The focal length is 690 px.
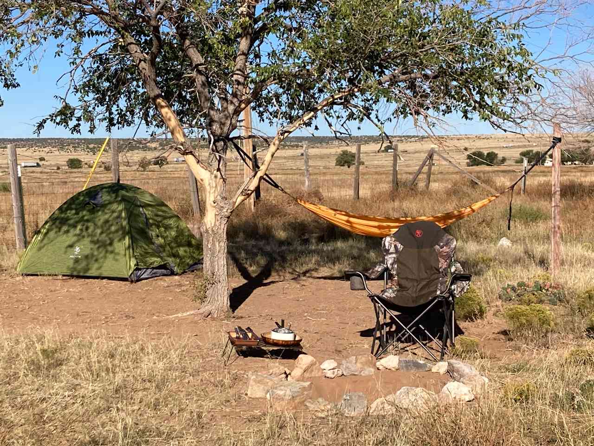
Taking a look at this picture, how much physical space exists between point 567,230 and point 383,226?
506 cm

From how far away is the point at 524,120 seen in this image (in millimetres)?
6023

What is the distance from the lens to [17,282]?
26.8 ft

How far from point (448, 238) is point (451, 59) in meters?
1.50

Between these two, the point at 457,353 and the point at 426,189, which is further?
the point at 426,189

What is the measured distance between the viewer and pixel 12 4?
6031mm

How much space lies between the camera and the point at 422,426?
3506 mm

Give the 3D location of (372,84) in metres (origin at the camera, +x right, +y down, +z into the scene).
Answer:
(0.61, -1.11, 5.52)

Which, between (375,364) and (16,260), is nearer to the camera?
(375,364)

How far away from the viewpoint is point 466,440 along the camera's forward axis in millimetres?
3342

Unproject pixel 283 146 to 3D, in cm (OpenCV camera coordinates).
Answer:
(-17, -97, 869)

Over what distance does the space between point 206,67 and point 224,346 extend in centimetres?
292

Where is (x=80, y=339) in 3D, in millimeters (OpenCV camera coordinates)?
(-1701, 915, 5438)

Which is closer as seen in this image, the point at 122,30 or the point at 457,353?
the point at 457,353

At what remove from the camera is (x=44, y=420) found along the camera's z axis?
3781 millimetres

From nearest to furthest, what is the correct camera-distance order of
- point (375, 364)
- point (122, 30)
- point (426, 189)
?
point (375, 364) < point (122, 30) < point (426, 189)

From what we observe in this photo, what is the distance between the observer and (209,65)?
22.2 feet

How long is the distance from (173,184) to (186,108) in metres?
12.8

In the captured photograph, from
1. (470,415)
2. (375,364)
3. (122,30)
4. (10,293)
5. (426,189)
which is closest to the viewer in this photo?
(470,415)

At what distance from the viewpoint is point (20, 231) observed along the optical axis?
9414mm

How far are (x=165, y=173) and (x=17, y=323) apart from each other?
22.9 meters

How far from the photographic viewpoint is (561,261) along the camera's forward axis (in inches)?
328

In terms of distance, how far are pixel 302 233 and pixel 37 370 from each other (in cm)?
699
